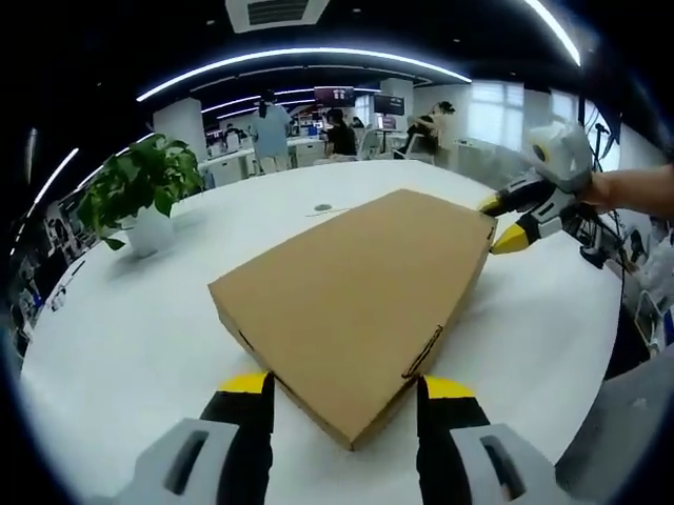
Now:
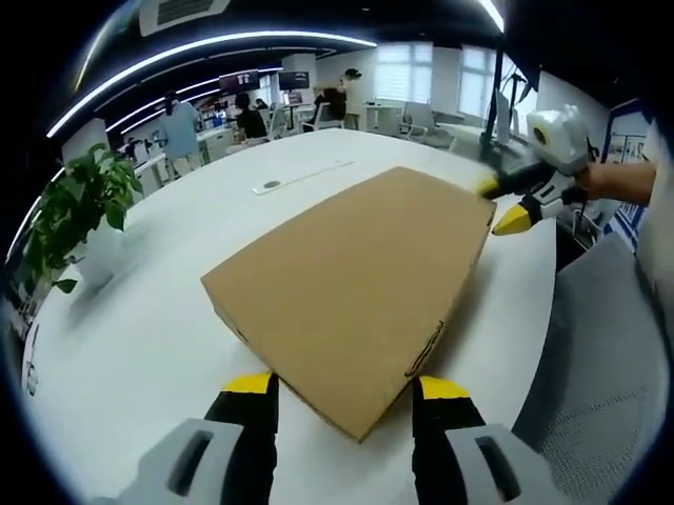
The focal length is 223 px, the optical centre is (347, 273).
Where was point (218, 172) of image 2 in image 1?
[286, 181]
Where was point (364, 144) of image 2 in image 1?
[439, 182]
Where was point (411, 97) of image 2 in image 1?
[503, 141]
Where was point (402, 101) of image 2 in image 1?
[494, 144]
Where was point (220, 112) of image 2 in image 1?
[318, 122]
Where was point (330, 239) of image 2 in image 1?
[281, 295]
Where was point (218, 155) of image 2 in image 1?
[305, 163]
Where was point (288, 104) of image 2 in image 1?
[381, 128]
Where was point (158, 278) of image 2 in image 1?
[186, 269]
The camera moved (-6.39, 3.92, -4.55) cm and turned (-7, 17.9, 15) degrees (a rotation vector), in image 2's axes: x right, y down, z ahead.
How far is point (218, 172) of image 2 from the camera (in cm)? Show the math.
In image 1: (286, 181)
Lens distortion: too large to triangulate
Depth by eye ≈ 62.7 cm
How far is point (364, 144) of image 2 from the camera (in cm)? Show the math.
In image 1: (439, 182)
Lens distortion: too large to triangulate
Depth by eye ≈ 75.2 cm
